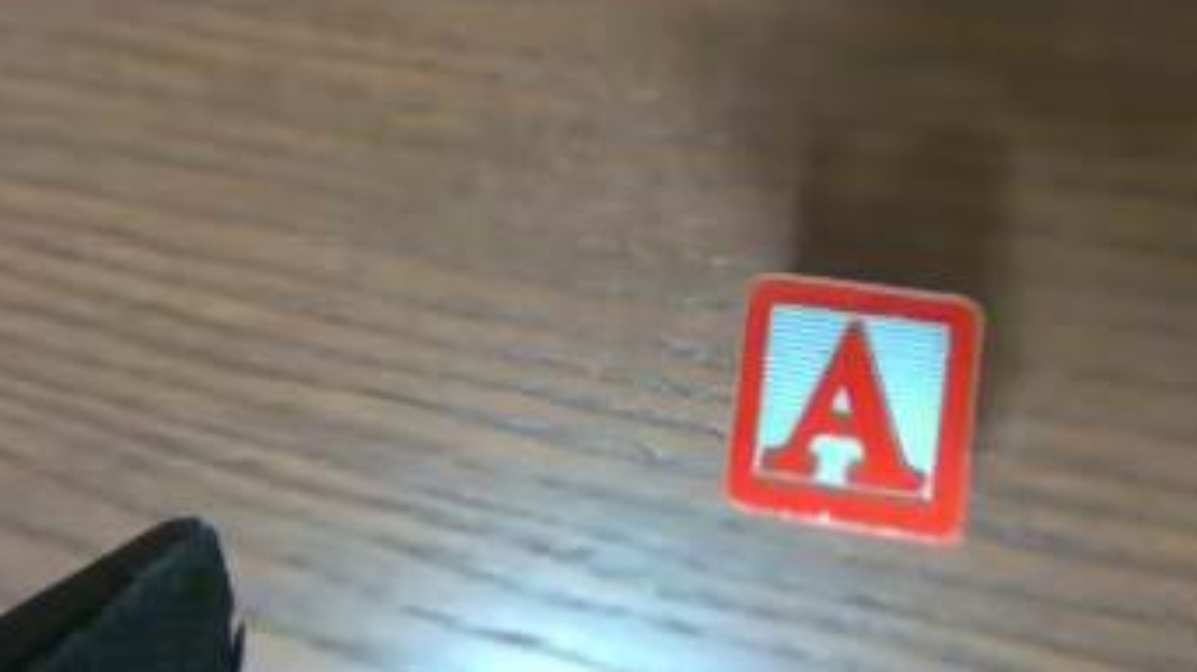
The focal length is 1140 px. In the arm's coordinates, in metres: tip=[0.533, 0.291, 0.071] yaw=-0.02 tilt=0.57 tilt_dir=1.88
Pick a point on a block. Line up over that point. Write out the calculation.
Block: at (855, 404)
Spot straight below the gripper: (781, 521)
Error right in the image ≈ 0.010 m
Error up in the image ≈ 0.014 m
Image right, in the arm's axes = (cos(yaw), sin(yaw)) = (cos(-0.02), sin(-0.02)) = (1.000, -0.020)
Image up, in the arm's axes = (-sin(yaw), cos(yaw)) = (0.020, 1.000)
Move = error right * image right + error up * image up = 0.010 * (1.000, -0.020) + 0.014 * (0.020, 1.000) = (0.010, 0.014) m
Target = tip + move = (0.533, 0.291) + (0.010, 0.014) = (0.543, 0.305) m
Length of the move = sqrt(0.010^2 + 0.014^2) = 0.017 m
Lined up to begin with (within 0.02 m)? 0.017 < 0.02, so yes
